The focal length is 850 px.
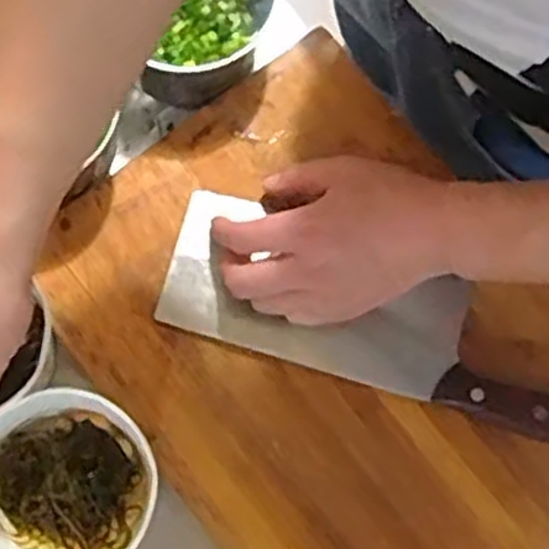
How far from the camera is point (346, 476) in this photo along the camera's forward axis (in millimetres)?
577

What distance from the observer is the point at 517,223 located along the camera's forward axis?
51.3 cm

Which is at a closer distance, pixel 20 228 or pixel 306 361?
pixel 20 228

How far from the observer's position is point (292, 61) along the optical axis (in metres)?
0.655

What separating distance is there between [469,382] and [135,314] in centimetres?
23.5

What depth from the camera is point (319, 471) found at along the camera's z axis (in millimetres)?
576

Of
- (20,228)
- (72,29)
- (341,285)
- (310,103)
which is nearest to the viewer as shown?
(72,29)

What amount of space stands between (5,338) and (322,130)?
0.309m

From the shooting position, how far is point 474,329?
0.605 m

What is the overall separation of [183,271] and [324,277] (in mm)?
112

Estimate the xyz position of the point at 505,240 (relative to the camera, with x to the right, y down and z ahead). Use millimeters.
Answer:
(136, -20, 517)

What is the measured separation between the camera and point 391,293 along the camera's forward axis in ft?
1.900

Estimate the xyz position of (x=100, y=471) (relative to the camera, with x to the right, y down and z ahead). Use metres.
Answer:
(-0.114, 0.129, 0.541)

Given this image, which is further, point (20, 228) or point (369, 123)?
point (369, 123)

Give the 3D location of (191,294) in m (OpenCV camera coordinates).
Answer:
(-0.060, 0.015, 0.599)

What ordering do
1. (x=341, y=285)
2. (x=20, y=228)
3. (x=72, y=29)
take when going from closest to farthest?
1. (x=72, y=29)
2. (x=20, y=228)
3. (x=341, y=285)

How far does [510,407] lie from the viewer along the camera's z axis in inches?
22.88

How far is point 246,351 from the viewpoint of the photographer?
0.597 metres

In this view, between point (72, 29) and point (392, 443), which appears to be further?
point (392, 443)

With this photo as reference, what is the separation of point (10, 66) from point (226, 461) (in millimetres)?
310

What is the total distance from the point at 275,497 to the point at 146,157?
0.261 meters

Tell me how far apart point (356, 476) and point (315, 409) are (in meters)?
0.053

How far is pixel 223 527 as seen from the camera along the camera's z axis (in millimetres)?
558
